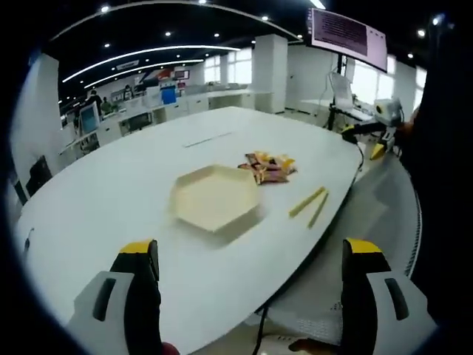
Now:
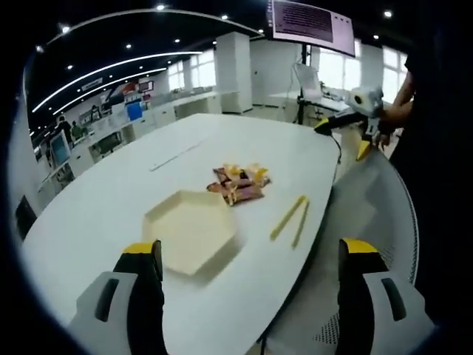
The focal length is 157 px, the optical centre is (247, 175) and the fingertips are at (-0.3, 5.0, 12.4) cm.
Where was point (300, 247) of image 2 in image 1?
[315, 228]
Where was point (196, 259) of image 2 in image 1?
[219, 219]
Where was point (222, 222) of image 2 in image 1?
[247, 195]
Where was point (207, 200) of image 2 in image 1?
[237, 175]
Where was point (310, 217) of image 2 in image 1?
[327, 205]
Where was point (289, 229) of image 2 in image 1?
[307, 212]
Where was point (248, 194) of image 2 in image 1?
[275, 177]
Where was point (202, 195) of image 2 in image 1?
[233, 171]
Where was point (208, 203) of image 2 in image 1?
[237, 178]
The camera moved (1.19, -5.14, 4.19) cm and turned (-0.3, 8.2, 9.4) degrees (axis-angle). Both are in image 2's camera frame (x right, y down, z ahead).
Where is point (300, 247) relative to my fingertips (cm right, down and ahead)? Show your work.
In image 1: (315, 228)
Lens distortion: too large to triangulate
Estimated depth ≈ 26.6 cm
Right of the camera ≈ 10.2 cm
Down from the camera ≈ 13.8 cm
From the fingertips = (right, down, depth) - fingertips = (10.2, 13.8, 26.6) - (-0.3, 5.0, 12.4) = (10.5, 8.8, 14.2) cm
If I closed now, would that point be between the fingertips? no
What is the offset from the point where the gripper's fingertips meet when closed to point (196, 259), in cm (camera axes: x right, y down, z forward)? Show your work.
In image 1: (219, 219)
Lens distortion: too large to triangulate
Estimated depth ≈ 24.7 cm
Right of the camera ≈ -9.4 cm
Down from the camera ≈ 15.5 cm
From the fingertips = (right, down, depth) - fingertips = (-9.4, 15.5, 24.7) - (-0.3, 5.0, 12.4) = (-9.1, 10.5, 12.3) cm
If I closed now, would that point be between the fingertips? no
